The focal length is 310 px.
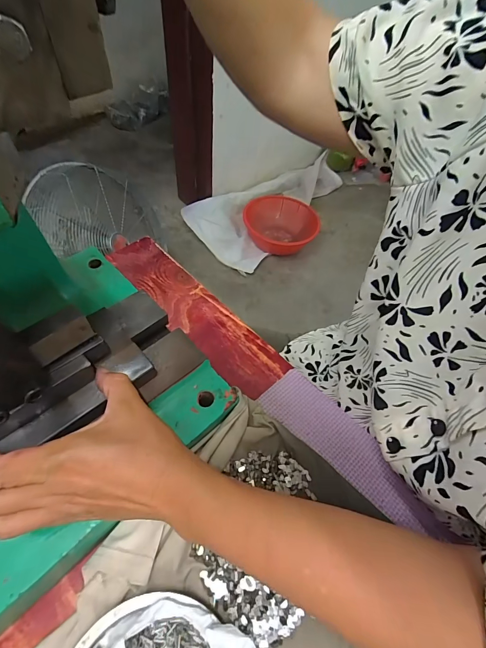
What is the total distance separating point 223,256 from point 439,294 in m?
1.35

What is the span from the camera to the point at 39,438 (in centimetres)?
22.0

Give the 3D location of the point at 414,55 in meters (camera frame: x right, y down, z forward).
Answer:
(0.113, -0.178, 0.210)

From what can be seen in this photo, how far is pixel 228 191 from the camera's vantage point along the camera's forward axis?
1.75 m

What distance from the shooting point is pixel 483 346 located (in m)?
0.21

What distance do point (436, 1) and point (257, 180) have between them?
163.7 cm

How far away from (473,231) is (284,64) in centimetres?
20.2

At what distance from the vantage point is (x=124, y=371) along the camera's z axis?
0.839 ft

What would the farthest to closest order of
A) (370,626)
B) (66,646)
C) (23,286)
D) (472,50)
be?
(23,286), (66,646), (472,50), (370,626)

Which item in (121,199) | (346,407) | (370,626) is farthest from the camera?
(121,199)

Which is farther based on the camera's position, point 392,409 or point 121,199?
point 121,199

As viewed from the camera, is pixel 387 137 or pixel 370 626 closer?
pixel 370 626

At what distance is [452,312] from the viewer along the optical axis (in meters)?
0.23

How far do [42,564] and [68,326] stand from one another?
0.525 ft

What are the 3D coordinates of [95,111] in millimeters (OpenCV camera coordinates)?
(-952, -1363, 1991)

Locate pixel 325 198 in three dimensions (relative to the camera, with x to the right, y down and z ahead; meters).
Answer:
(0.496, -0.761, 1.908)

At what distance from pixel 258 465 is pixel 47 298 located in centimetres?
26.0

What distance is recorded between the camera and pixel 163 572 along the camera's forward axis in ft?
0.78

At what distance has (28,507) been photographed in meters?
0.18

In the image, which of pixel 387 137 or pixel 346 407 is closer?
pixel 387 137

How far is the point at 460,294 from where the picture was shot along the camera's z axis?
22.5 centimetres

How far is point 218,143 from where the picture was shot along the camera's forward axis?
132.9cm

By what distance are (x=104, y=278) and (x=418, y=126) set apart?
1.052ft
